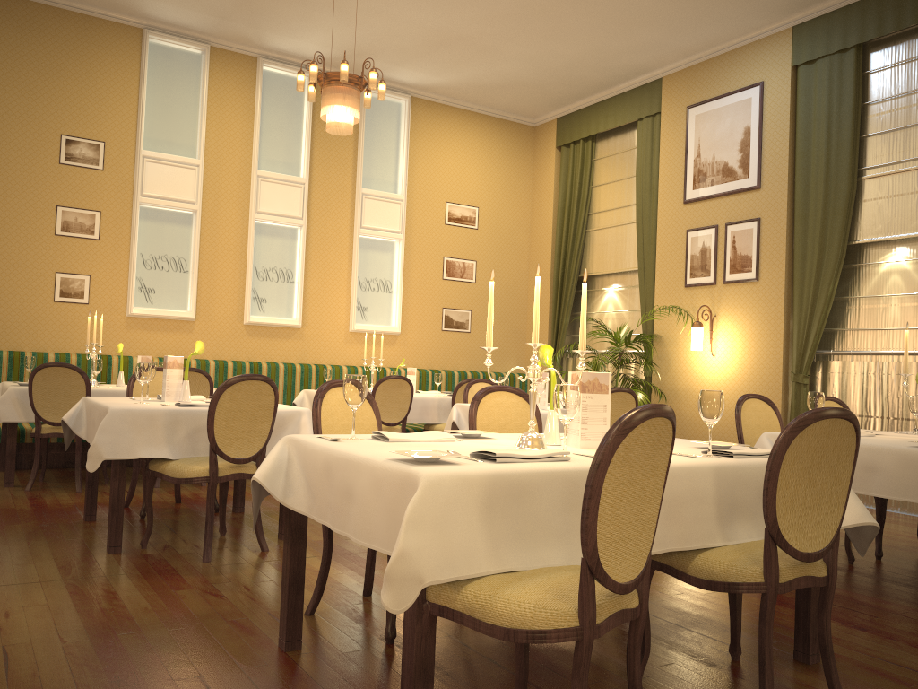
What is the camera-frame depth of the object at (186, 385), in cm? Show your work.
Edges: (199, 340), (182, 401)
Actual span parallel to the image plane: about 38.6 cm
Span in pixels = sqrt((199 - 182)^2 + (401 - 340)^2) = 63 px
Focal length: about 800 px
Depth = focal length * actual span / span in pixels = 800 * 38.6 / 63 = 490.2 cm
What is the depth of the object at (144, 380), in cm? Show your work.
Edges: (143, 360), (141, 404)
Actual span parallel to the image plane: about 24.6 cm
Span in pixels = sqrt((143 - 141)^2 + (404 - 360)^2) = 44 px
Depth = focal length * actual span / span in pixels = 800 * 24.6 / 44 = 447.3 cm
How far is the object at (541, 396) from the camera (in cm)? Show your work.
Edges: (542, 379), (541, 410)
Actual span parallel to the image plane: about 21.9 cm
Span in pixels = sqrt((542 - 541)^2 + (410 - 379)^2) = 31 px
Depth = focal length * actual span / span in pixels = 800 * 21.9 / 31 = 565.2 cm
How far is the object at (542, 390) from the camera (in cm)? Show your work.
Edges: (543, 371), (541, 409)
Actual span parallel to the image plane: about 28.9 cm
Span in pixels = sqrt((543 - 541)^2 + (409 - 371)^2) = 38 px
Depth = focal length * actual span / span in pixels = 800 * 28.9 / 38 = 608.4 cm
